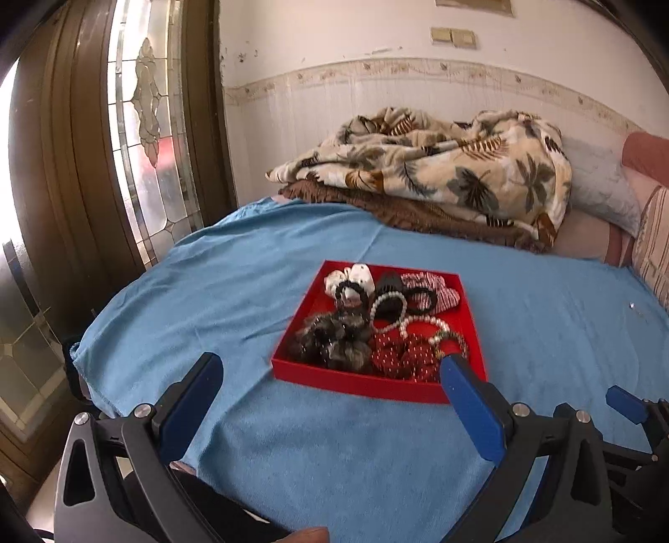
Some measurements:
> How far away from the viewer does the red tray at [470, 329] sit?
30.5 centimeters
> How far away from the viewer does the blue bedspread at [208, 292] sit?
43.2 centimeters
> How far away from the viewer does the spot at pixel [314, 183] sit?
79.9 centimeters
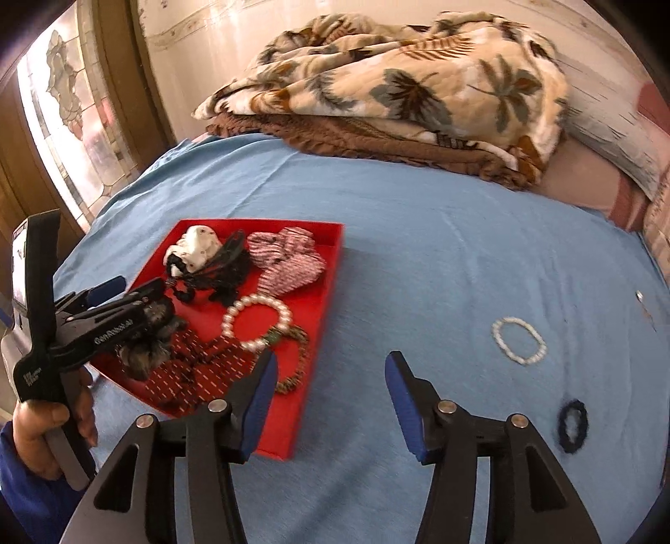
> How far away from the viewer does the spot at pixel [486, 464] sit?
14.2 centimeters
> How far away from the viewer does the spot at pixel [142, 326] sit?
15.2 centimeters
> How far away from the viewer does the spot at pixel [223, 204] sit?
38.9 centimeters
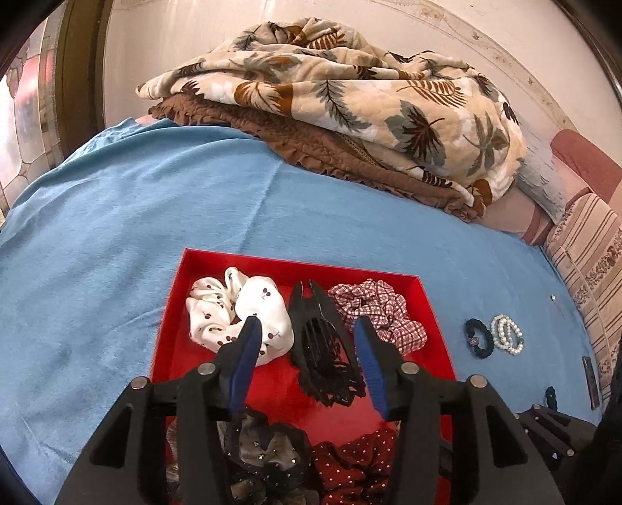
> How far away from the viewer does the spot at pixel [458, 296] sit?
29.2 centimeters
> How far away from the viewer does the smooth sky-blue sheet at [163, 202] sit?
26.8 centimeters
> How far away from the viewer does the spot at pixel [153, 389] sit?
6.3 centimeters
